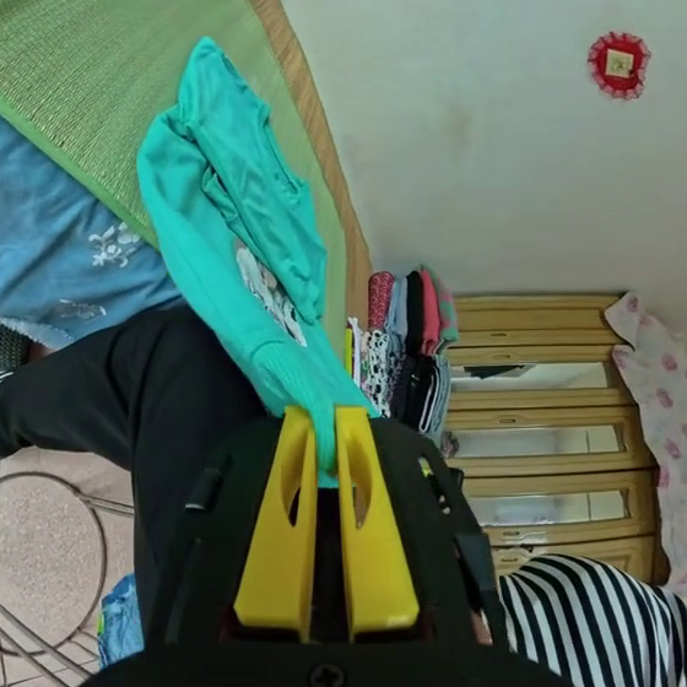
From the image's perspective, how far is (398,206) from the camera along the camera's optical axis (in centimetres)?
154.3

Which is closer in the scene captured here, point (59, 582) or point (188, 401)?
point (188, 401)

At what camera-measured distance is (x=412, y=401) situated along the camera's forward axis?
58.55 inches

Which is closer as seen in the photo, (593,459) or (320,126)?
(320,126)

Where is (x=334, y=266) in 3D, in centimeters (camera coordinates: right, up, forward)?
(-2.8, 24.5, 110.6)

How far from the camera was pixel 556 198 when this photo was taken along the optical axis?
4.522 ft

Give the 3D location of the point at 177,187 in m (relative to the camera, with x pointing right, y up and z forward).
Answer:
(-0.167, 0.169, 0.324)

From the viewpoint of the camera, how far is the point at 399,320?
1681 mm

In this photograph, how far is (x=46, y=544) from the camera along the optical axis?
50.3cm

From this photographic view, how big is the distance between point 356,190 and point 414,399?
938 millimetres

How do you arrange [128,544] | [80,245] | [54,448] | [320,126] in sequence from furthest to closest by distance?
1. [320,126]
2. [128,544]
3. [54,448]
4. [80,245]

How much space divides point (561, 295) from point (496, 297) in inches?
18.41

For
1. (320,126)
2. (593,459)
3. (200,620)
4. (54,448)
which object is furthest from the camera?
(593,459)

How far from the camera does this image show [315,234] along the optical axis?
2.730 ft

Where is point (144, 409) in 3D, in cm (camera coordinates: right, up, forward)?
(-20.1, -5.9, 31.1)

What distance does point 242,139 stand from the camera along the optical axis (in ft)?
1.571

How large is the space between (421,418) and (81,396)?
1.313 meters

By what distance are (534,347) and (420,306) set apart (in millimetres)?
805

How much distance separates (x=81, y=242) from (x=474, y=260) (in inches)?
74.73

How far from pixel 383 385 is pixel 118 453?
3.011 ft

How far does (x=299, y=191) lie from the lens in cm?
74.6

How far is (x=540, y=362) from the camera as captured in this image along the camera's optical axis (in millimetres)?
1870
